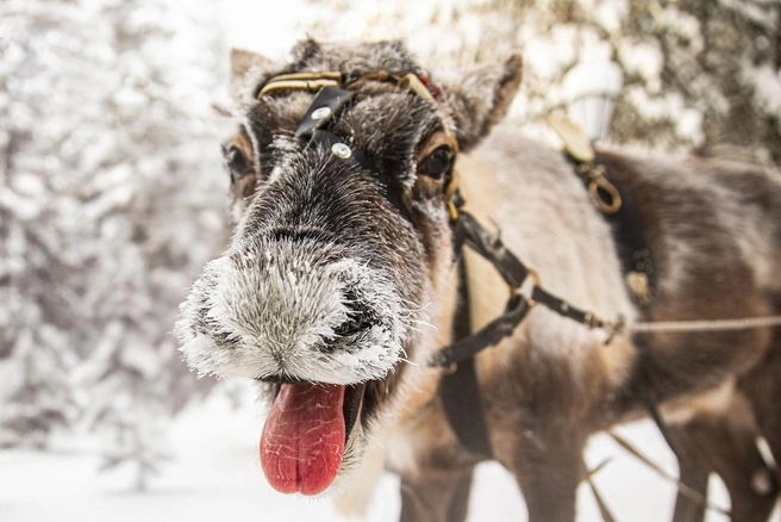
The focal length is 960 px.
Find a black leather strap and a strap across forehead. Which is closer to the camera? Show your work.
Black leather strap: pixel (466, 384), depth ≈ 104.3 cm
Strap across forehead: pixel (333, 106), depth ≈ 88.0 cm
Comparison: 88.0 < 104.3
Closer: strap across forehead
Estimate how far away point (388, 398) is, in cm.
90.3
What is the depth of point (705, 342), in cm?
131.4
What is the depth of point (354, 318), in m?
0.743
